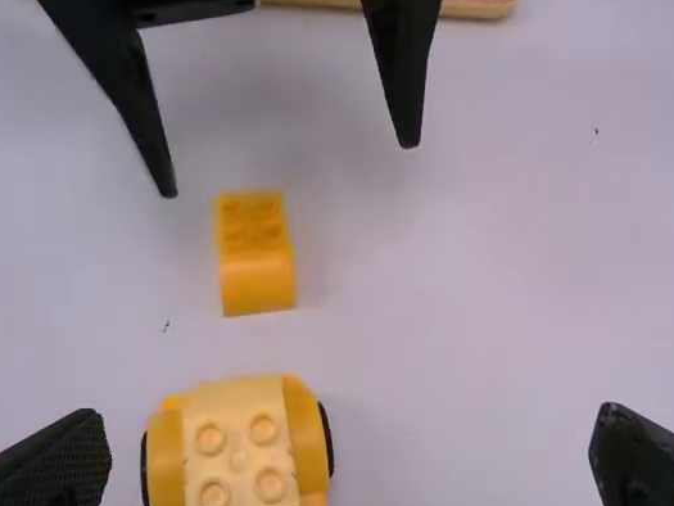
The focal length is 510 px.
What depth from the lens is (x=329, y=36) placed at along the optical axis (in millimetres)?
348

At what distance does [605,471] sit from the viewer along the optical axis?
0.09 metres

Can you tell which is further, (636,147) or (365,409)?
(636,147)

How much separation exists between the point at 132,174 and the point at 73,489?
0.20 m

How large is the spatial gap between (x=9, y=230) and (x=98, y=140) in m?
0.07

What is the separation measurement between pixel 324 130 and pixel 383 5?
0.335ft

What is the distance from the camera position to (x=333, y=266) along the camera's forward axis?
0.785ft

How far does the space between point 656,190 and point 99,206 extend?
314 mm

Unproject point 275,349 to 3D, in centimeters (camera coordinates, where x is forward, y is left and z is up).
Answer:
(21.2, 2.6, -4.1)

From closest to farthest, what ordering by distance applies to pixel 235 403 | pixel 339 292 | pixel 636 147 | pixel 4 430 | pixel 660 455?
pixel 660 455
pixel 235 403
pixel 4 430
pixel 339 292
pixel 636 147

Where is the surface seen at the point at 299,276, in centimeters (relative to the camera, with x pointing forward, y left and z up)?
(23.4, 1.7, -1.1)

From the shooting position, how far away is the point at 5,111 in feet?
0.89

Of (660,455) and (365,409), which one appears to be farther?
(365,409)

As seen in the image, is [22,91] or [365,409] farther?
[22,91]

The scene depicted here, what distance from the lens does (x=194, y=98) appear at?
0.969 feet

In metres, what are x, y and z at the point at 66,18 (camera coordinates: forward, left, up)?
(0.150, 0.081, 0.070)

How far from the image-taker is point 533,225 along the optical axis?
27.0 centimetres

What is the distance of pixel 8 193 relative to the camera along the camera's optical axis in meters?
0.24

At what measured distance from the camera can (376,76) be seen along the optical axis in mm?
329

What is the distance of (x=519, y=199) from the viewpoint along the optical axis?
28.0 centimetres

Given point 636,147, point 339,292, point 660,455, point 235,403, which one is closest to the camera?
point 660,455

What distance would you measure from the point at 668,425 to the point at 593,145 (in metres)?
0.18

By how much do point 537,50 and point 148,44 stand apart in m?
0.28
